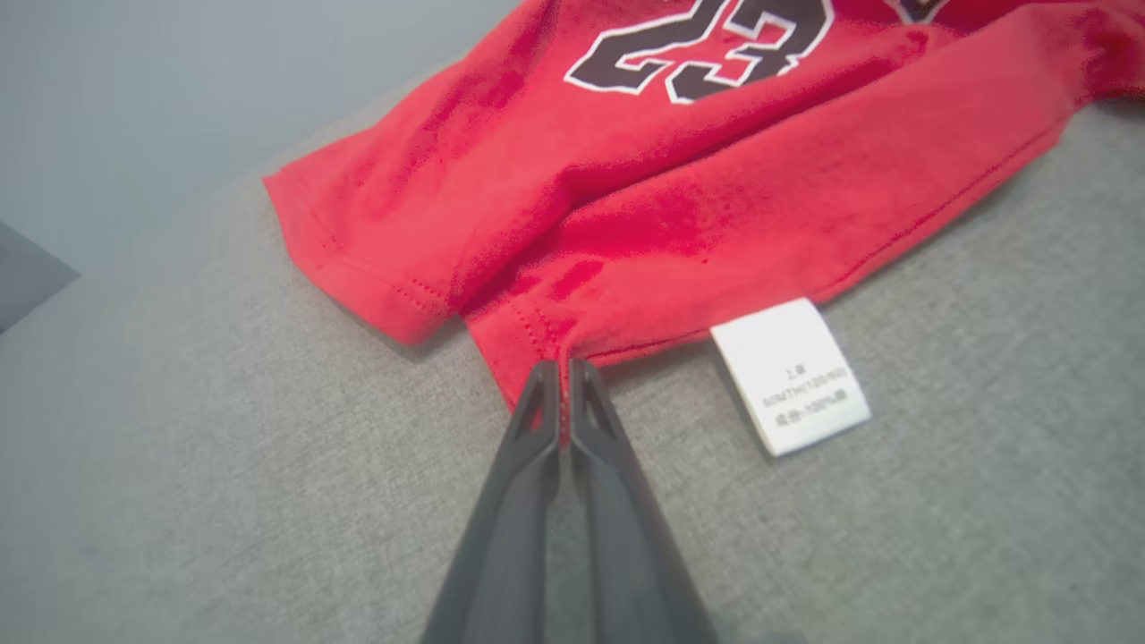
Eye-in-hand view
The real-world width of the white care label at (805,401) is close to 2.5 cm.
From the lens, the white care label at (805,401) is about 9.9 cm away.
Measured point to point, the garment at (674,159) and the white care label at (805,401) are 7.7 cm apart.
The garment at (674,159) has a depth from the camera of 13.3 cm.
